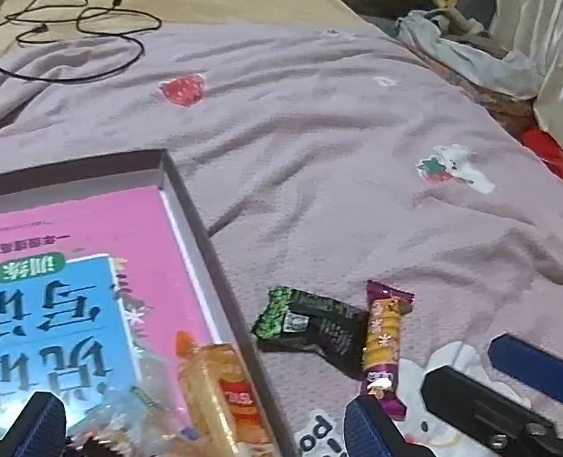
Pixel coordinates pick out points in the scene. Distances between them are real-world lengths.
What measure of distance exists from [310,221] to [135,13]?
1.887 ft

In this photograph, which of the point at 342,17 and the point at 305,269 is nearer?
the point at 305,269

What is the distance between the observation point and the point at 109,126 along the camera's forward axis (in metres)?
0.403

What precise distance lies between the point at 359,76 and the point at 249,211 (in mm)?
332

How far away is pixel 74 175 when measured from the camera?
31.3 centimetres

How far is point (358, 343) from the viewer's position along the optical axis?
26.4 centimetres

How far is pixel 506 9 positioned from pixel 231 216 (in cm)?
181.0

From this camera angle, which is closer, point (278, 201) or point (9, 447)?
point (9, 447)

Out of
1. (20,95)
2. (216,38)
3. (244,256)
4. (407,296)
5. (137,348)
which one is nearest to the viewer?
(137,348)

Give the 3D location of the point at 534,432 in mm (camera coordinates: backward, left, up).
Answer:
(-112, -81, -59)

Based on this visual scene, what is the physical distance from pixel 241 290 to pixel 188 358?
0.093 metres

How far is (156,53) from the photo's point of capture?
1.817ft

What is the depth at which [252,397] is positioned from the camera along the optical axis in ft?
0.697

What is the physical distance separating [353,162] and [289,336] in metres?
0.213

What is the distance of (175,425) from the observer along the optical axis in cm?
18.2

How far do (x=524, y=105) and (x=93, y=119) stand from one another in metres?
1.382

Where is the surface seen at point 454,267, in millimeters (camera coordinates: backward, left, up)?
(-325, -133, -27)

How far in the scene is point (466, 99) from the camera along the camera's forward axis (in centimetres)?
63.4

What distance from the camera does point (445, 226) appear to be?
1.189ft

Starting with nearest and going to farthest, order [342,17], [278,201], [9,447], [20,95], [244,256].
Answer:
[9,447]
[244,256]
[278,201]
[20,95]
[342,17]

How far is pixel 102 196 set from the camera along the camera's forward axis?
1.049 ft

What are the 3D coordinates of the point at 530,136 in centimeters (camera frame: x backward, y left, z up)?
(-132.7, -84.5, 32.7)
